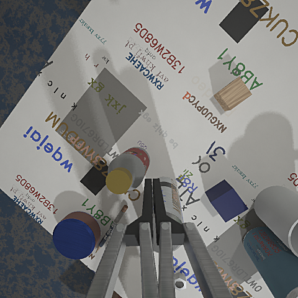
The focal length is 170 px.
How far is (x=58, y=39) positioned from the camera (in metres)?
1.23

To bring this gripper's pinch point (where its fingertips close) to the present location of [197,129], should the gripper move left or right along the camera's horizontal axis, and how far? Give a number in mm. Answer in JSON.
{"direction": "right", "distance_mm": 84}

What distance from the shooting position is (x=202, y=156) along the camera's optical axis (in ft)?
1.01

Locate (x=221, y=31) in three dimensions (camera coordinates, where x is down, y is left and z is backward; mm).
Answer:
(-189, -118, -274)

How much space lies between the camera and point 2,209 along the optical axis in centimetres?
150.0

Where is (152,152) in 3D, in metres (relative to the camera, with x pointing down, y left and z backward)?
(0.007, -0.007, -0.316)

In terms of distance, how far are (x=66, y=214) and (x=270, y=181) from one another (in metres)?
0.40

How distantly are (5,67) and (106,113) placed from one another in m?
1.52

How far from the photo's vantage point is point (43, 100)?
324 millimetres

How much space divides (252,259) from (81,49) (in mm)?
463

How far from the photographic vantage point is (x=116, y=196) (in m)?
0.34

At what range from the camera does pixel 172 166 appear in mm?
316

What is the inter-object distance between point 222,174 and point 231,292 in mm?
247

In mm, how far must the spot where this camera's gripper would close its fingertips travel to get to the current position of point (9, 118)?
343

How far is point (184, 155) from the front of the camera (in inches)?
12.23

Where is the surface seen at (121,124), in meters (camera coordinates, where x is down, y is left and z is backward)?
(-0.045, 0.049, -0.315)

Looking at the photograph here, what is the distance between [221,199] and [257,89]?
190 mm

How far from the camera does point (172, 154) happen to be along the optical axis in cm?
31.3

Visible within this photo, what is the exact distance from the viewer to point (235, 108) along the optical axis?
289mm

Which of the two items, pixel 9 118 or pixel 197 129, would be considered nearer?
pixel 197 129

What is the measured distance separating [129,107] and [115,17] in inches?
5.93
